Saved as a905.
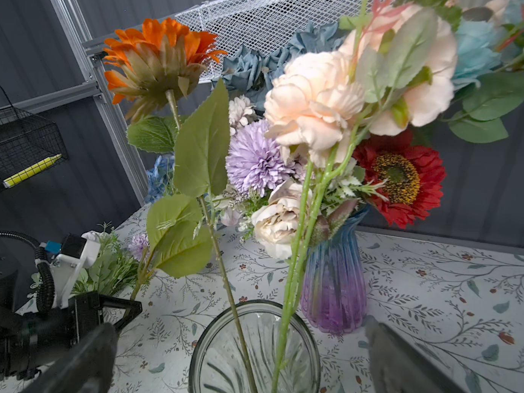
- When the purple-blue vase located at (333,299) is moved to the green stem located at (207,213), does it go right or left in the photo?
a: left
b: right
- a
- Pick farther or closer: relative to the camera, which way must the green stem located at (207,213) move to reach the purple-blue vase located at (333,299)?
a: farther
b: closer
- a
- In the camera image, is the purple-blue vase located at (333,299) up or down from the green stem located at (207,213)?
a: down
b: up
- a
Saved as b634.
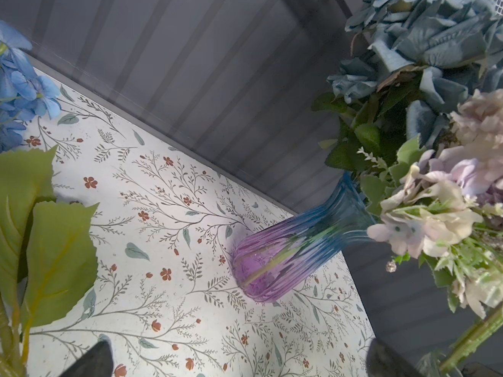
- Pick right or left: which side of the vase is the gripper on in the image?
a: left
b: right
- a
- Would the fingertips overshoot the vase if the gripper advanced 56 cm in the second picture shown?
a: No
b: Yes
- b
